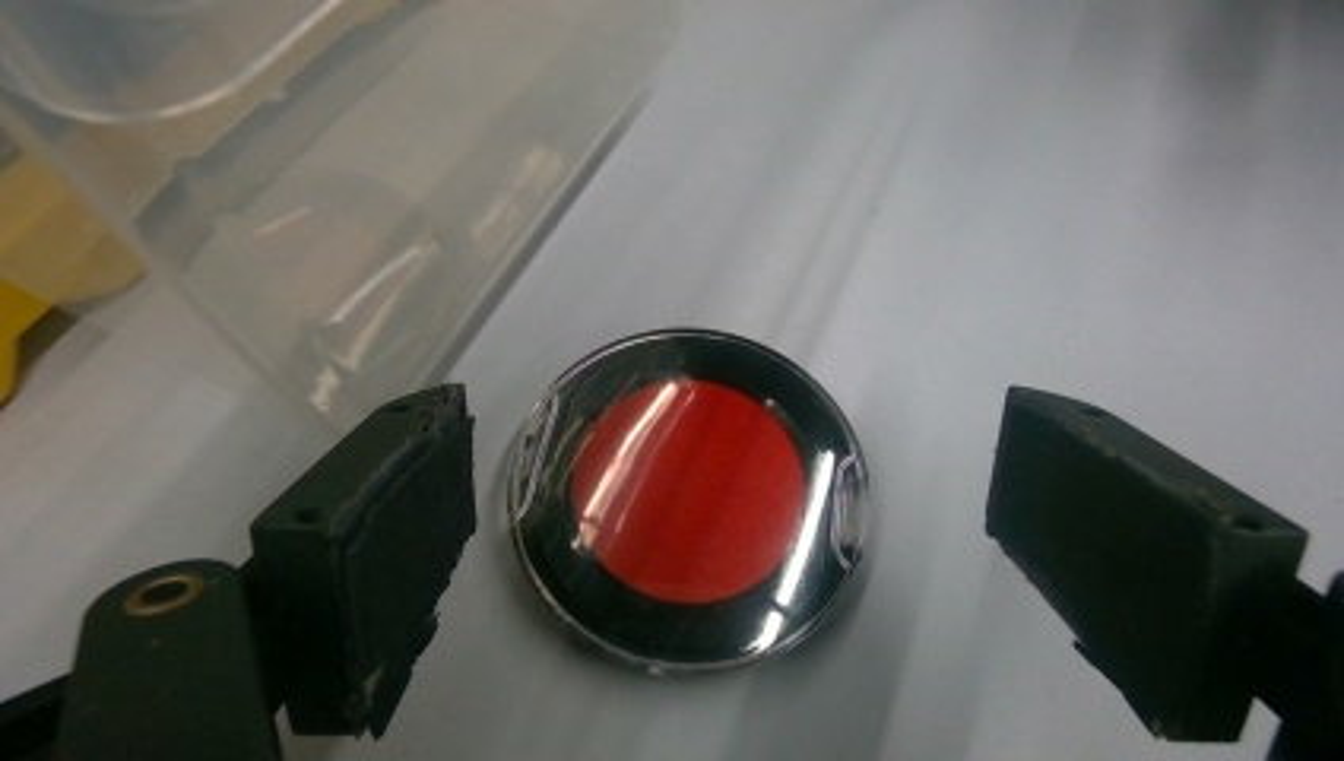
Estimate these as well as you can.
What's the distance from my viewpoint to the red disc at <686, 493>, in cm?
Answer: The depth is 12.1 centimetres.
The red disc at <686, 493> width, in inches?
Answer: 1.6 inches wide.
